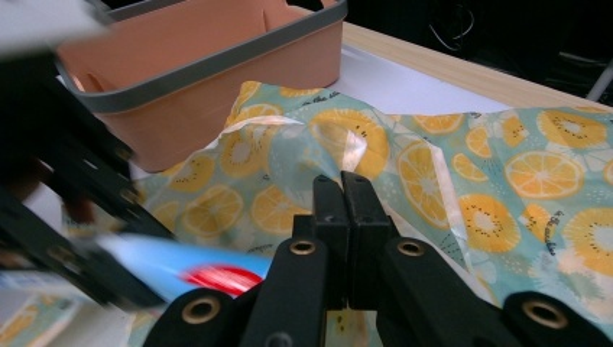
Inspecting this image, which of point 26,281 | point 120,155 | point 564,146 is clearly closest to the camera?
point 26,281

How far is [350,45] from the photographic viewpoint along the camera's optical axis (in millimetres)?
470

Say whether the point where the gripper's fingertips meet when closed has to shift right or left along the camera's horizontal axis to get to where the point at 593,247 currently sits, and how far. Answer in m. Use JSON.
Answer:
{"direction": "right", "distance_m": 0.169}

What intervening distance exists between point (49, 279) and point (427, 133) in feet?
0.915

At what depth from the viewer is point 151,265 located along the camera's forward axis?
0.136 m

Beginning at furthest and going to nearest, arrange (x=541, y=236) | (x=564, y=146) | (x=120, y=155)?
(x=564, y=146)
(x=541, y=236)
(x=120, y=155)

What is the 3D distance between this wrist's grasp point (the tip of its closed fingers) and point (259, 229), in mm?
123

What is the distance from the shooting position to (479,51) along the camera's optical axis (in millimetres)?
1470

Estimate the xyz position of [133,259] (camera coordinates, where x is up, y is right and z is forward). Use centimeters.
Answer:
(-3.8, -7.6, 13.7)

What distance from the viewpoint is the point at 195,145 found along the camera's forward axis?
0.975ft

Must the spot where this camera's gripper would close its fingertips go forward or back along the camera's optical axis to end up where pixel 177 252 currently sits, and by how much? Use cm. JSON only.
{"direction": "forward", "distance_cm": 2.7}

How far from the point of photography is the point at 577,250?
19.3 centimetres

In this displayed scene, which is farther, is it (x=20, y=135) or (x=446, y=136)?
(x=446, y=136)

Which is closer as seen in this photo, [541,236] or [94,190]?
[94,190]

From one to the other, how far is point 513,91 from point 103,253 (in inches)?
16.63

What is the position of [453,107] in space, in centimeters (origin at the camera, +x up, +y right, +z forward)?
(6.8, 15.3, 32.5)

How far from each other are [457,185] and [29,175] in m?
0.262

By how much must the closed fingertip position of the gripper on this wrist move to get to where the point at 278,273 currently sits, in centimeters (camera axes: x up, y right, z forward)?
(-1.3, -1.4, -5.0)

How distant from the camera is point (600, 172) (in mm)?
226

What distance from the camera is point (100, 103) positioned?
0.226 m

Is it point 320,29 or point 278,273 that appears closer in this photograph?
point 278,273

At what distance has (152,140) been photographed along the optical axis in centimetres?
26.6

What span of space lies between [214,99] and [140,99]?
0.205 ft

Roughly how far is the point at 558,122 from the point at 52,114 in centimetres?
35.0

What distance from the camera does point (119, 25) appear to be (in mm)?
340

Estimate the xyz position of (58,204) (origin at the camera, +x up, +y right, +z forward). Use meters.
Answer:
(-0.028, -0.220, 0.277)

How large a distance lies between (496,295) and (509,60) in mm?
1531
